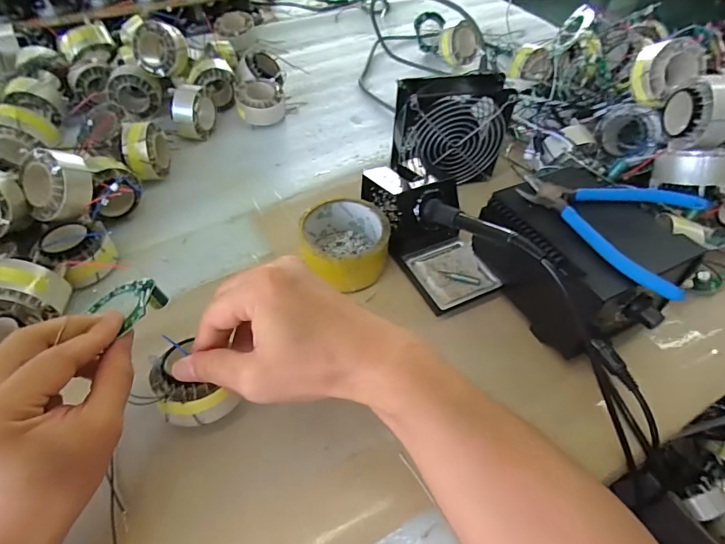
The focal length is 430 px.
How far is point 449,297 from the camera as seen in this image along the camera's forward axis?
39.2cm

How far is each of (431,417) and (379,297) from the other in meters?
0.183

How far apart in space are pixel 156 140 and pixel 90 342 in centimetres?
32.4

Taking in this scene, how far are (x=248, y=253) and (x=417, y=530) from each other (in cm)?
29.3

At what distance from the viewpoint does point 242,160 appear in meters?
0.560

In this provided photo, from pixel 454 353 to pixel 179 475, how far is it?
0.239 meters

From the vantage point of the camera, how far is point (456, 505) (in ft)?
0.825

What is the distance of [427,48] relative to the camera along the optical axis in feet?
2.519

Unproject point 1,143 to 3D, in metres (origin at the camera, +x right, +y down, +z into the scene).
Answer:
(-0.355, -0.126, 0.426)

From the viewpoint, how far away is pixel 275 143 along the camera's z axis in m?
0.581

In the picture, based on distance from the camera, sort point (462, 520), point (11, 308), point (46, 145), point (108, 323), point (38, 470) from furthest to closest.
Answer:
point (46, 145)
point (11, 308)
point (108, 323)
point (462, 520)
point (38, 470)

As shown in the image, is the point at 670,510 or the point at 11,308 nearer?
the point at 11,308

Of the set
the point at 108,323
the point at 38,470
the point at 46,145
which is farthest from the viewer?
the point at 46,145

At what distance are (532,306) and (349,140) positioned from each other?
0.339m

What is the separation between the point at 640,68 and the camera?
0.459 m

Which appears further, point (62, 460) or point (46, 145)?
point (46, 145)

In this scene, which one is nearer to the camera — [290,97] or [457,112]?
[457,112]

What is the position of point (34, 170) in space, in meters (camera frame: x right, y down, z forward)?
(-0.311, -0.096, 0.410)

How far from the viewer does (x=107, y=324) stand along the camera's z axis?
27.7 cm

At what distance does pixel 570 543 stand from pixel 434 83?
0.415 meters

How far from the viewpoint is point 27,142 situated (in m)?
0.426

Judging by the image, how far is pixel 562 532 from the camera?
0.769ft

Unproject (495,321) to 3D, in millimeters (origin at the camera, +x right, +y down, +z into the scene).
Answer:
(123, 46, 400)
